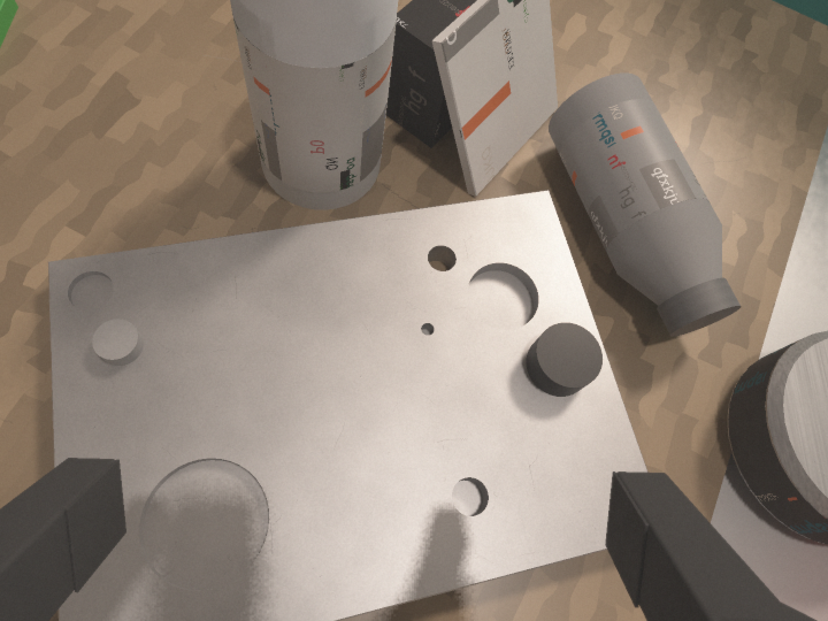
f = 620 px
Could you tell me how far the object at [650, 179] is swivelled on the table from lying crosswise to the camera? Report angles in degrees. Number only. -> 71
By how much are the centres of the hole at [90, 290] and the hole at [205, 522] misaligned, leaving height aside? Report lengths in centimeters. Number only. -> 10.3
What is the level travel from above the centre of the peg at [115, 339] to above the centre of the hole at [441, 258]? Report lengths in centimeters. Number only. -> 13.4
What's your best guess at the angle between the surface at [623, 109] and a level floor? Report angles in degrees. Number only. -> 11
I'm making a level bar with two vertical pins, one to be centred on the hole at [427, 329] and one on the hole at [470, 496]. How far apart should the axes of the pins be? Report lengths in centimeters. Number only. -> 6.8
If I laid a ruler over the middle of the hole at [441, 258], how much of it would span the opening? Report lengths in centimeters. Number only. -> 1.3
